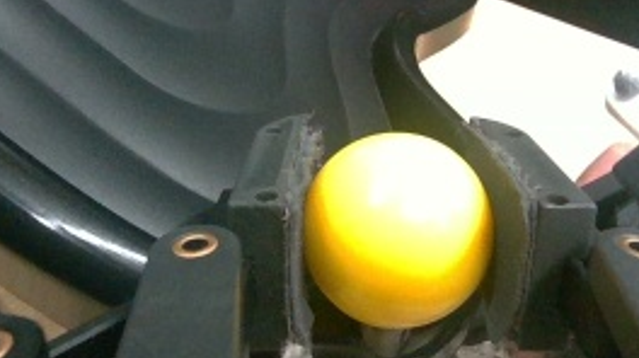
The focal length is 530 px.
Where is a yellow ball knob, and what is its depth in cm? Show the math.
Position in the image: (398, 226)
Endpoints: (399, 134), (399, 327)
Size in the image = 327 - 134 = 193 px
True size ≈ 3.3 cm
Depth = focal length × true size / size in the image = 530 × 3.3 / 193 = 9.1 cm
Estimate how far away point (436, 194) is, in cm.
8.6
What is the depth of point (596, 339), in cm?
6.8
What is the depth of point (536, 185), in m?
0.08
